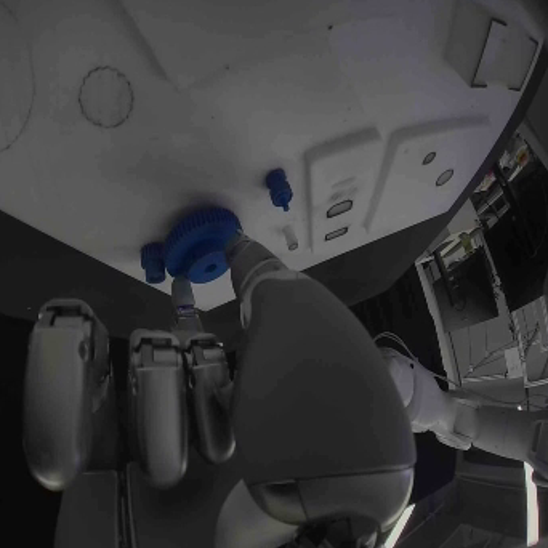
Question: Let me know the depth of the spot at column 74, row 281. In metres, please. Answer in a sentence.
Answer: The spot at column 74, row 281 sits 0.135 m from the camera.

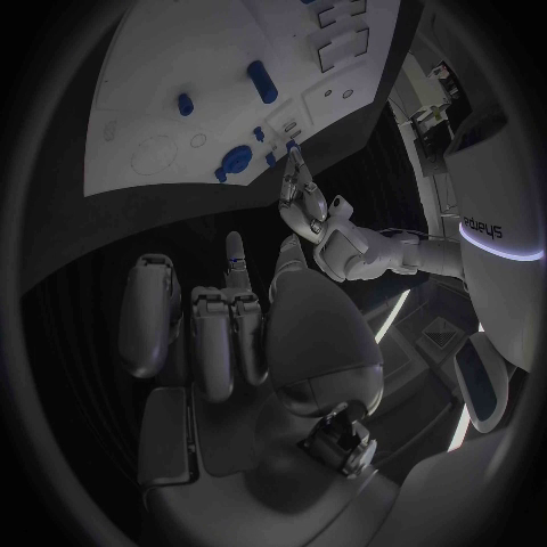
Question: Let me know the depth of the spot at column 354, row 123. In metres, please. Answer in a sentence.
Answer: The spot at column 354, row 123 sits 0.316 m from the camera.

